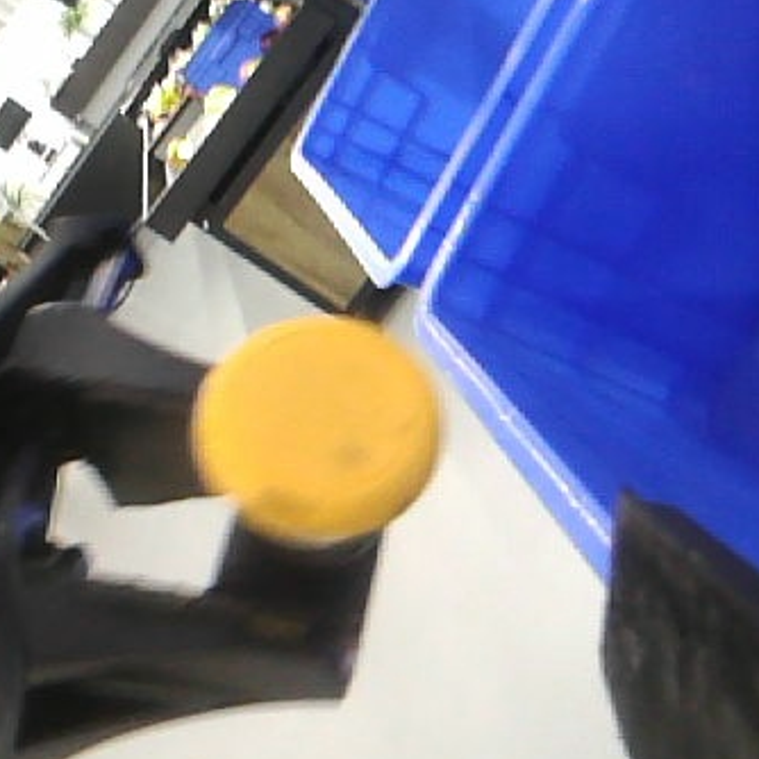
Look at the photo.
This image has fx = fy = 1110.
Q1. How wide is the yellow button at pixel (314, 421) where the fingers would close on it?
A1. Approximately 3.6 cm

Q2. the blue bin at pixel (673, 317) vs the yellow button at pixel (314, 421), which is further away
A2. The blue bin

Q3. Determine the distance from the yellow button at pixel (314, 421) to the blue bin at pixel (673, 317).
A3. Approximately 41.3 cm

